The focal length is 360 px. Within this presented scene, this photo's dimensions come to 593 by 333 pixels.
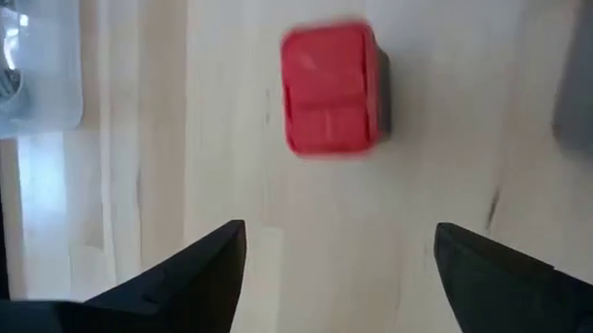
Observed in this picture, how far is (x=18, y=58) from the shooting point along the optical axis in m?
0.35

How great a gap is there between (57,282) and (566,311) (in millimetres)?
453

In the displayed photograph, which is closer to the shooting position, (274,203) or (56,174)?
(274,203)

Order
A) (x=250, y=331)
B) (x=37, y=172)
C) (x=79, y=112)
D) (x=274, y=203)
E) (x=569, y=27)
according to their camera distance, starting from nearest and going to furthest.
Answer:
(x=569, y=27) → (x=274, y=203) → (x=250, y=331) → (x=79, y=112) → (x=37, y=172)

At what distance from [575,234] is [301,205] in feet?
0.59

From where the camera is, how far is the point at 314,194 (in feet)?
0.89

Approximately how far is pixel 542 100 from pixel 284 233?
0.641 ft

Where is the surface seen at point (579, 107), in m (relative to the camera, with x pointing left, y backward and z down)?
(-0.166, -0.209, -0.035)

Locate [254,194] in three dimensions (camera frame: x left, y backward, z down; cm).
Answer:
(3.3, -28.7, 2.3)

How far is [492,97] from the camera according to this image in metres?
0.22

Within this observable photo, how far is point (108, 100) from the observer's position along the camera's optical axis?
1.062 feet

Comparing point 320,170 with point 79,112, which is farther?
point 79,112

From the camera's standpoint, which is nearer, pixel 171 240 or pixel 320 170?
pixel 320 170

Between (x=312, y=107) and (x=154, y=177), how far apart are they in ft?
0.65

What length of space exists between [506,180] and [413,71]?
0.09 meters

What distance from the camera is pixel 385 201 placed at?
254mm

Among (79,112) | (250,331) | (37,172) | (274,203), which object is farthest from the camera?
(37,172)

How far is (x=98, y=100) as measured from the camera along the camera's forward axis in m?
0.33

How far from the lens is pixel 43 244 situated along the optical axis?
37.9cm

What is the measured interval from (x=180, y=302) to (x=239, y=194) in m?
0.23

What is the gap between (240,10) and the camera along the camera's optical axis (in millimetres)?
271

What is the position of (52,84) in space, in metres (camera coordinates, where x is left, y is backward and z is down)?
(0.213, -0.315, -0.071)

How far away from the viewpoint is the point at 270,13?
0.26m
